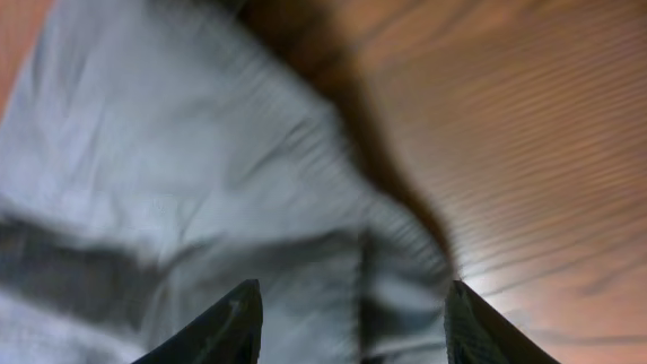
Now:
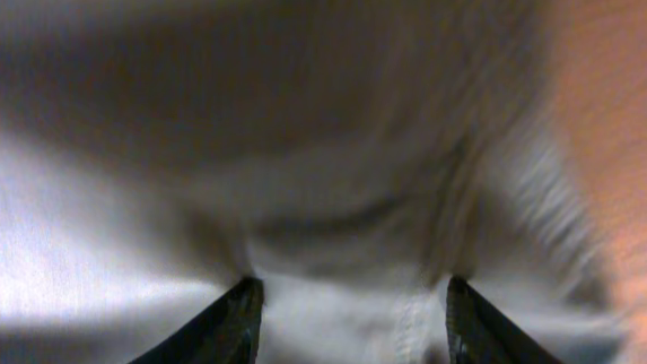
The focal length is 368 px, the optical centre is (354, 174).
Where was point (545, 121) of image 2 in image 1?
[428, 197]
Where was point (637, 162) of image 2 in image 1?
[475, 214]
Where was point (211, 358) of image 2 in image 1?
on the gripper
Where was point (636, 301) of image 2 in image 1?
[502, 285]
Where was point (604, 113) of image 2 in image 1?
[452, 194]
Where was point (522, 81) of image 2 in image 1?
[414, 183]
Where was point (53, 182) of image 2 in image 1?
[245, 221]
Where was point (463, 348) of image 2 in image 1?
on the gripper
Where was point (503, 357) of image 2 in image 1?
on the gripper
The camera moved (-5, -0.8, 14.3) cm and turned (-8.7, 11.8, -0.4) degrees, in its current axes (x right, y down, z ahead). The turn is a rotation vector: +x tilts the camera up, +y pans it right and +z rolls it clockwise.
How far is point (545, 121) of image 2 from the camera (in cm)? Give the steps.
Same point in image 1: (428, 197)
Lens distortion: small
With the camera's turn undone = (428, 197) rotated by (8.7, -11.8, 0.4) degrees = (351, 141)
Parallax in x = 351 - 545 = -194 px
Pixels from centre = 351 - 354 = -3 px
Depth = (focal length * move right - pixels from centre * move ahead) / parallax = (368 * (-5) - (-3) * 14.3) / (-194) = (-1840 - (-42.9)) / (-194) = -1797.1 / (-194) = 9.3 cm
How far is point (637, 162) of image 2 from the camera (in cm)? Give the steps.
Same point in image 1: (475, 214)
Lens distortion: small
With the camera's turn undone = (475, 214) rotated by (8.7, -11.8, 0.4) degrees = (395, 158)
Parallax in x = 395 - 637 = -242 px
Pixels from centre = 395 - 354 = 41 px
Depth = (focal length * move right - pixels from centre * move ahead) / parallax = (368 * (-5) - 41 * 14.3) / (-242) = (-1840 - 586.3) / (-242) = -2426.3 / (-242) = 10.0 cm
